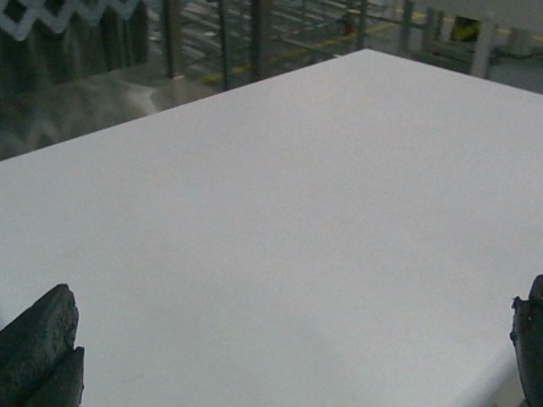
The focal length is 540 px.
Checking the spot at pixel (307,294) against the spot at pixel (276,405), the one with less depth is the spot at pixel (276,405).
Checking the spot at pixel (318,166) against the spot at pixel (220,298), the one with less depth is the spot at pixel (220,298).
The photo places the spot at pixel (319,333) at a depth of 0.384 m.
